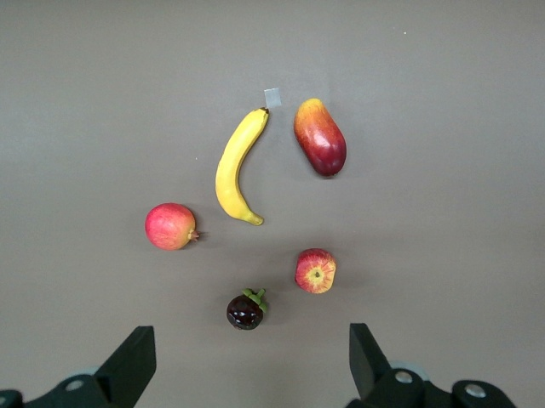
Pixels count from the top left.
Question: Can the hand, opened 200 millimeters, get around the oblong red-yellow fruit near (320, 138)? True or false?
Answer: True

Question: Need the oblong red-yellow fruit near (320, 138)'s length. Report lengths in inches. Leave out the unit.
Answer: 4.5

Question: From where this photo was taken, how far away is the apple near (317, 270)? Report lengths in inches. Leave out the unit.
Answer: 20.0

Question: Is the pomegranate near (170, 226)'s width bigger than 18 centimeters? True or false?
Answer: False

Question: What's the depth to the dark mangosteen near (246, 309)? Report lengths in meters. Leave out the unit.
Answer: 0.538

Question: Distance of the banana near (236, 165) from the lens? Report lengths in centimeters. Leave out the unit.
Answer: 52.1

